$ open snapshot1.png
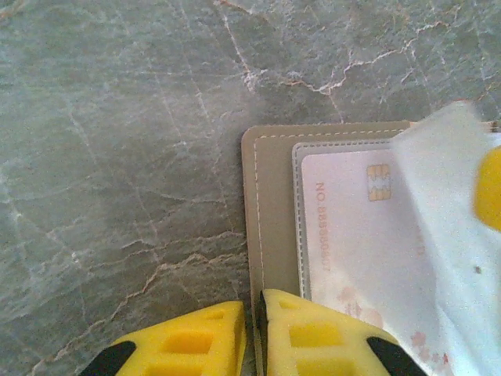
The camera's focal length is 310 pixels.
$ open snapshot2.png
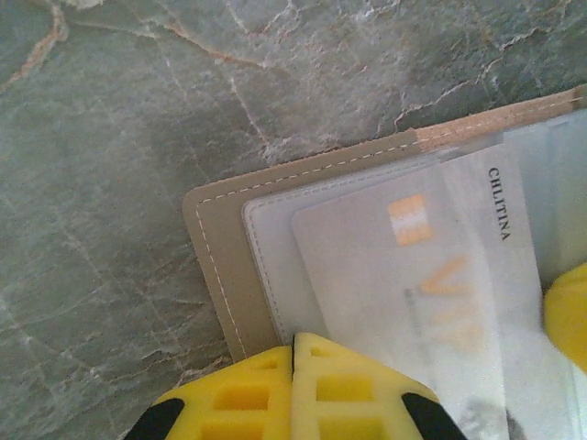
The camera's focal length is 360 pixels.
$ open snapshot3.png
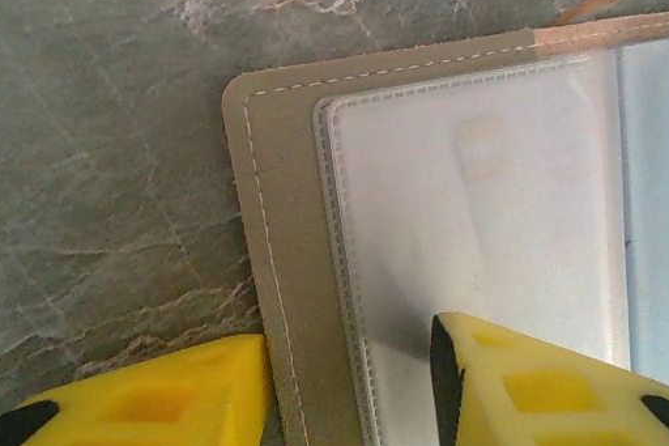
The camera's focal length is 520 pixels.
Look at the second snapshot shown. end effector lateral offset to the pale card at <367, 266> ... Right by 1.8 centimeters.
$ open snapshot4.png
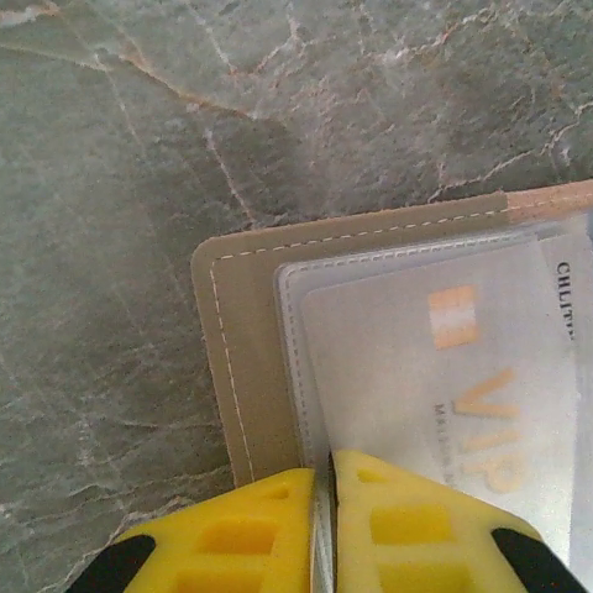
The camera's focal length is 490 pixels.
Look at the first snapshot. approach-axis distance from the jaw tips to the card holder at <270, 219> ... 1.3 centimeters.
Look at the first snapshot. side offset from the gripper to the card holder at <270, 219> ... Right by 0.6 centimeters.
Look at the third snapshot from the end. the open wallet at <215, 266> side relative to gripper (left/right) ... Left.
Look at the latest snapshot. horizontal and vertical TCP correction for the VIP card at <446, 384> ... Right by 2.4 centimeters; up by 1.6 centimeters.
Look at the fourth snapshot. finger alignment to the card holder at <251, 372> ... Left by 1.4 centimeters; up by 1.9 centimeters.
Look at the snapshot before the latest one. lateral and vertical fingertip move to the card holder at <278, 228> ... Left by 1.2 centimeters; up by 2.0 centimeters.
